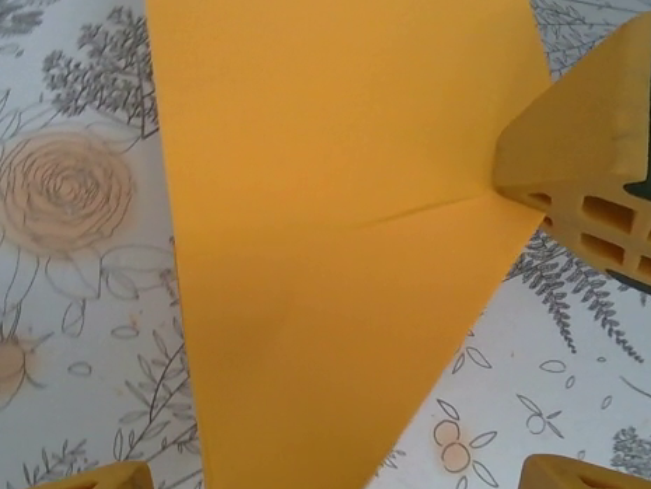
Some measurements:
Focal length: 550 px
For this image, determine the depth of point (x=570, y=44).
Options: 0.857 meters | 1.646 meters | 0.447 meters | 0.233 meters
0.233 meters
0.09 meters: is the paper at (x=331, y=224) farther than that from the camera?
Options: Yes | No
Yes
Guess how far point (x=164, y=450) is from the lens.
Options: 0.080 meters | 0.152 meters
0.152 meters
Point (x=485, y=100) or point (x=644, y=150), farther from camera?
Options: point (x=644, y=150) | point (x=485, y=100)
point (x=485, y=100)
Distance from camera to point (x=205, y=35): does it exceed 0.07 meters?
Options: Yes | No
Yes
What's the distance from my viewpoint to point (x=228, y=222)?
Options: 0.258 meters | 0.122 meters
0.122 meters
